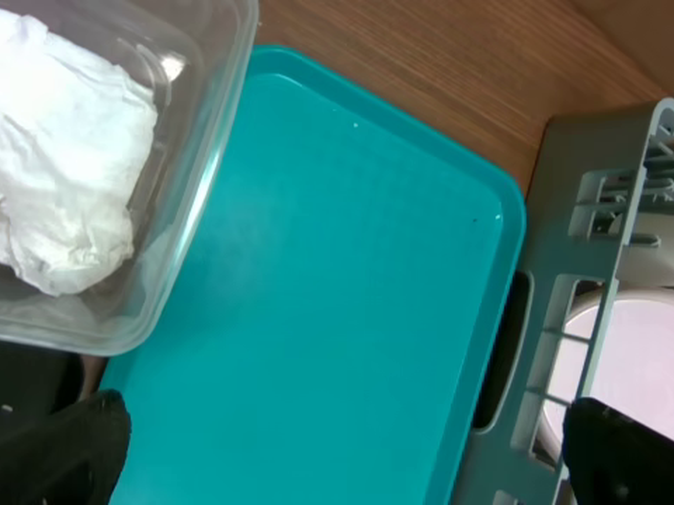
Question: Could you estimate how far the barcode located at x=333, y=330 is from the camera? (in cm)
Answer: Not in the image

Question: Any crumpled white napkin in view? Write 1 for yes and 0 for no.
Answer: 1

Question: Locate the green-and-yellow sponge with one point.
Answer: Not visible

